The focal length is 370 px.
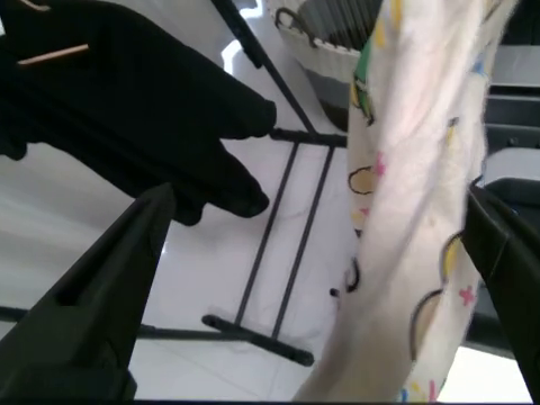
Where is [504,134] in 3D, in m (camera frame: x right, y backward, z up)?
(0.253, -0.384, 0.073)

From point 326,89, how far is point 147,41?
732 mm

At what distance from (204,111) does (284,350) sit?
0.802 meters

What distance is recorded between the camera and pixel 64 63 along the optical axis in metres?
0.493

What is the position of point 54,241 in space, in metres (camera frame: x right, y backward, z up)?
(-0.666, -1.149, -0.121)

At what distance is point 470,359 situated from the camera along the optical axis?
304mm

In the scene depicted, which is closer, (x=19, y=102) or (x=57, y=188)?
(x=19, y=102)

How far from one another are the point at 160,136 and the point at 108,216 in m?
0.761

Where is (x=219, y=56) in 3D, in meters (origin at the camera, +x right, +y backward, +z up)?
(-0.217, -1.604, 0.635)

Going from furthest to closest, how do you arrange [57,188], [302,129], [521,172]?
[302,129], [57,188], [521,172]

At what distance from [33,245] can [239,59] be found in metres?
1.128

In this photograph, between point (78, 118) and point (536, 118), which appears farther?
point (78, 118)

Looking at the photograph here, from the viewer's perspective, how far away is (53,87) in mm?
514

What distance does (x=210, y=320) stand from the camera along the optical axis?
1255mm

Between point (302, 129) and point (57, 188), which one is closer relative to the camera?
point (57, 188)

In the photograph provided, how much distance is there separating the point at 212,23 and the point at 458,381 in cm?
157.7

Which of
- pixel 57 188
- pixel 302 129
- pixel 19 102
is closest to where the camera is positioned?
pixel 19 102

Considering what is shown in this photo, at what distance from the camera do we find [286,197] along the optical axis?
1.326m

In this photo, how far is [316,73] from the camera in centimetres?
106.7

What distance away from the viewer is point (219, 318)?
1248mm

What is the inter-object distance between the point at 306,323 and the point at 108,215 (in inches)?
29.74

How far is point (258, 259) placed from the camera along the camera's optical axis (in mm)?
1278

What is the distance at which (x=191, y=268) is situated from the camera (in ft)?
4.528
